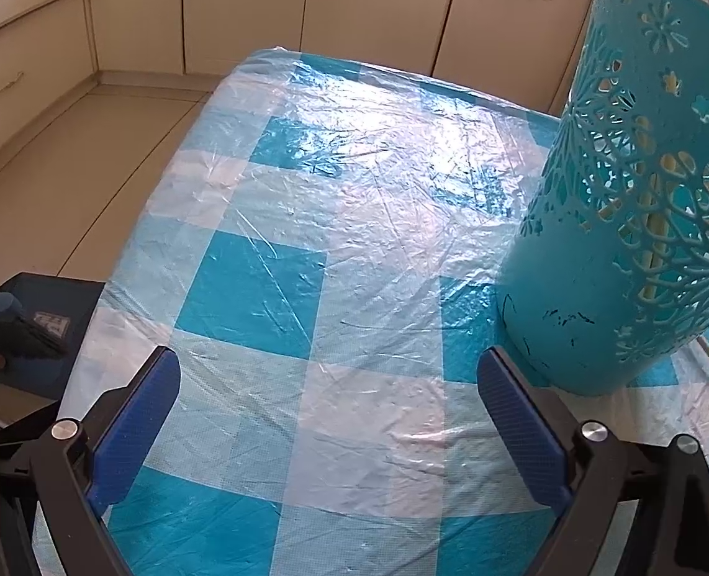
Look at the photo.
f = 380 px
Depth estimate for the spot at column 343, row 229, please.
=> roughly 19.0 cm
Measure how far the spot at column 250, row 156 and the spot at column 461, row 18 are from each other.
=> roughly 87.0 cm
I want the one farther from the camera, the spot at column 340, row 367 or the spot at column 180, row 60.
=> the spot at column 180, row 60
